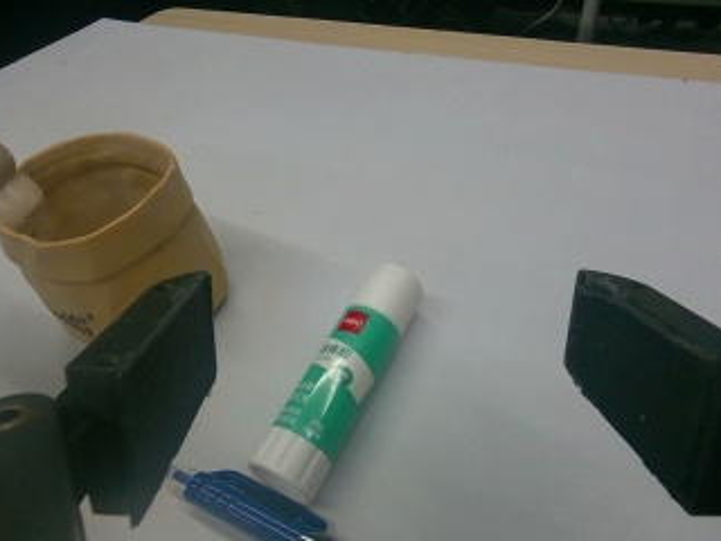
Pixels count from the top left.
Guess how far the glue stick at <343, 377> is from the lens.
17.3cm.
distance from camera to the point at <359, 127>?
33.1cm.
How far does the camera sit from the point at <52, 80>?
45.1cm.
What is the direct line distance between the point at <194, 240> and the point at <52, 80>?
37.7cm.
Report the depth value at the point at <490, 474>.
16.8cm.
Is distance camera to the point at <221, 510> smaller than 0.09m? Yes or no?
No.
